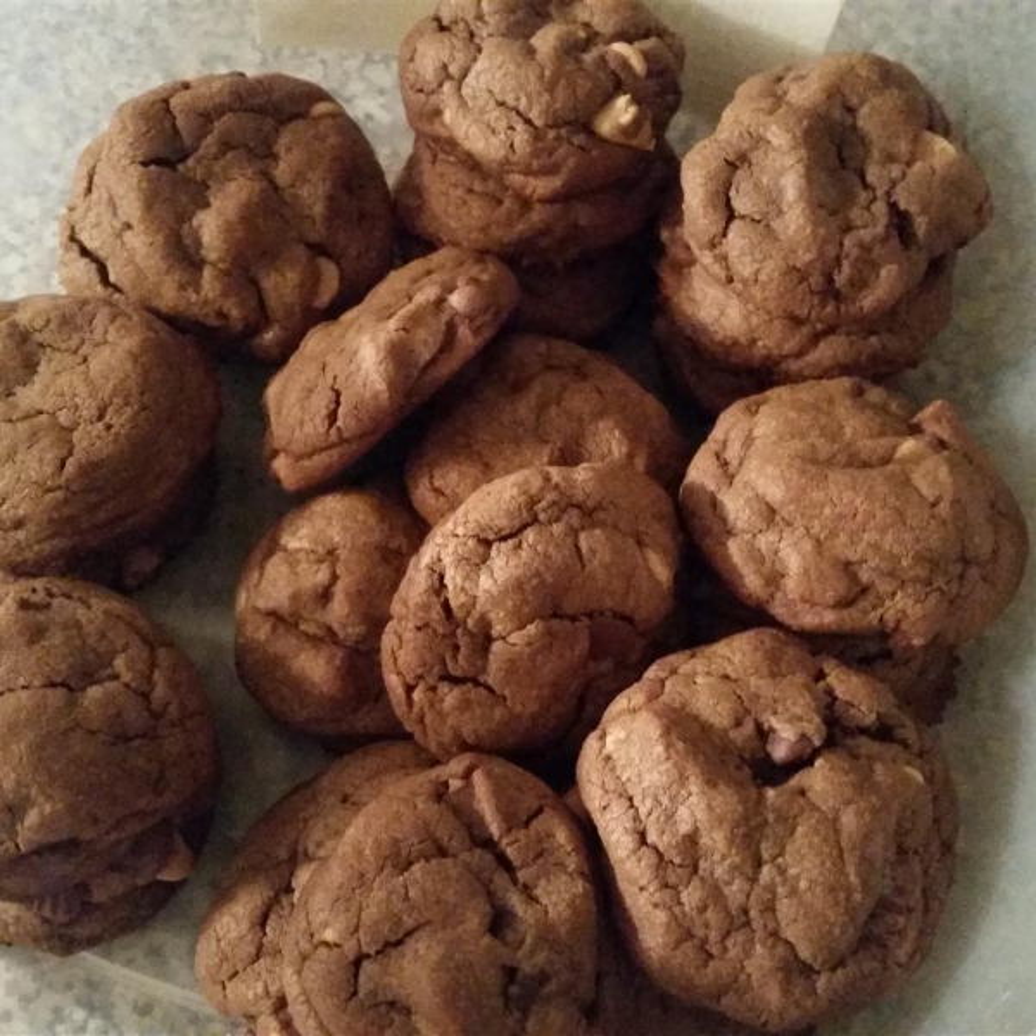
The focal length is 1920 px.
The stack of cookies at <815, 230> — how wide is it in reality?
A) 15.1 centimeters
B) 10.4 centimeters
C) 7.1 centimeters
C
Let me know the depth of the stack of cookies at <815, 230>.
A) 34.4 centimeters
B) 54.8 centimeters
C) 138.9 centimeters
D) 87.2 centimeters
A
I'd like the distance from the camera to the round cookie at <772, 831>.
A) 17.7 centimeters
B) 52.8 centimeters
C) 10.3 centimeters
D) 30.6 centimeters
D
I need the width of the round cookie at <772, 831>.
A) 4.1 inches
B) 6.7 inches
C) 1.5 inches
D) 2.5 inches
D
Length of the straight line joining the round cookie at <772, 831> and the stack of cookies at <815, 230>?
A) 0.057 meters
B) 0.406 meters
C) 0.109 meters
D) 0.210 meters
C
